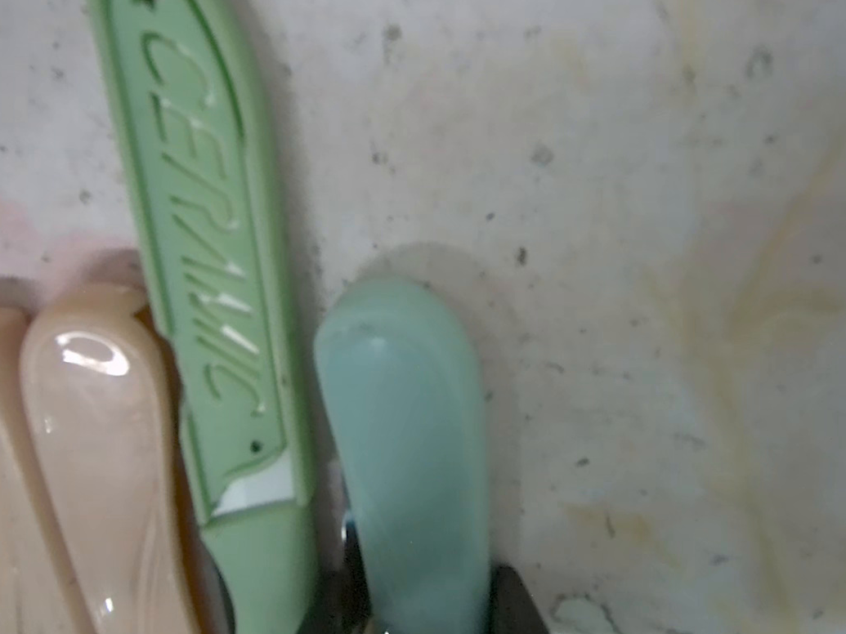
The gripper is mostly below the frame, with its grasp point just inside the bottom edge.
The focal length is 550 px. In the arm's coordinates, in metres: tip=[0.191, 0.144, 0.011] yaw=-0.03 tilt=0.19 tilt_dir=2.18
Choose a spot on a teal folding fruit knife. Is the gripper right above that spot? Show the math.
Teal folding fruit knife: pixel (405, 419)
Going straight down, the gripper lands at: (415, 604)
Offset right in the image ≈ 0.000 m
Offset up in the image ≈ 0.039 m
Image right, in the arm's axes = (cos(yaw), sin(yaw)) = (cos(-0.03), sin(-0.03)) = (1.000, -0.030)
Image up, in the arm's axes = (-sin(yaw), cos(yaw)) = (0.030, 1.000)
Move = offset right · image right + offset up · image up = 0.000 · (1.000, -0.030) + 0.039 · (0.030, 1.000) = (0.001, 0.039) m
Goal = tip + move = (0.191, 0.144) + (0.001, 0.039) = (0.192, 0.183) m
Length of the move = √(0.001² + 0.039²) = 0.039 m
Lined up (within 0.02 m)? 0.039 ≥ 0.02, so no
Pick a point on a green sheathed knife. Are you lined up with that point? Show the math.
Green sheathed knife: pixel (197, 190)
Going straight down, the gripper lands at: (415, 604)
Offset right in the image ≈ -0.028 m
Offset up in the image ≈ 0.067 m
Image right, in the arm's axes = (cos(yaw), sin(yaw)) = (cos(-0.03), sin(-0.03)) = (1.000, -0.030)
Image up, in the arm's axes = (-sin(yaw), cos(yaw)) = (0.030, 1.000)
Move = offset right · image right + offset up · image up = -0.028 · (1.000, -0.030) + 0.067 · (0.030, 1.000) = (-0.026, 0.068) m
Goal = tip + move = (0.191, 0.144) + (-0.026, 0.068) = (0.165, 0.212) m
Length of the move = √((-0.026)² + 0.068²) = 0.073 m
Lined up (within 0.02 m)? 0.073 ≥ 0.02, so no
